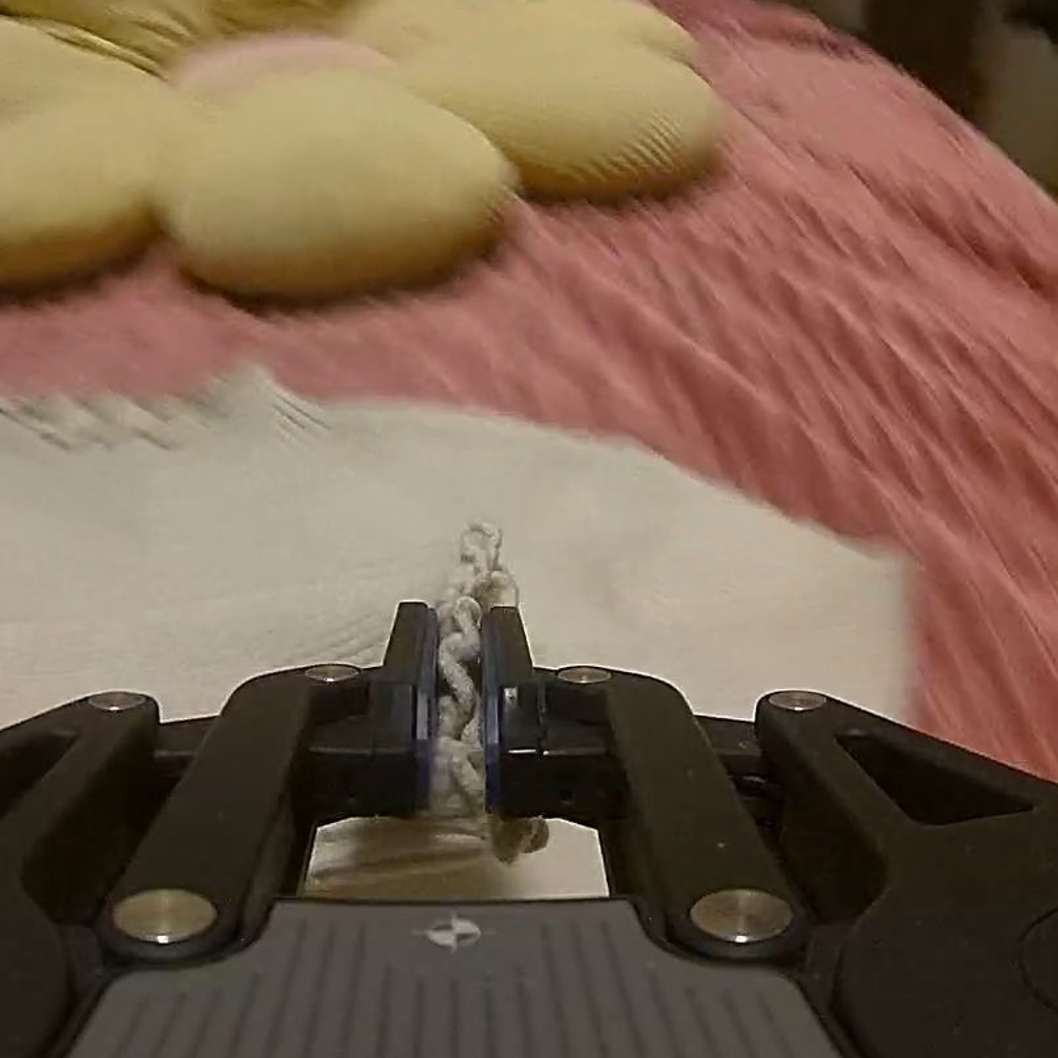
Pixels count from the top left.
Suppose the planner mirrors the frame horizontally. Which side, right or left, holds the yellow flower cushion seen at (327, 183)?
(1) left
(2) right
2

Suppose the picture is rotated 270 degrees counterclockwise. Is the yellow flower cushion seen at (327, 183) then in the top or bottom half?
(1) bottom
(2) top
2

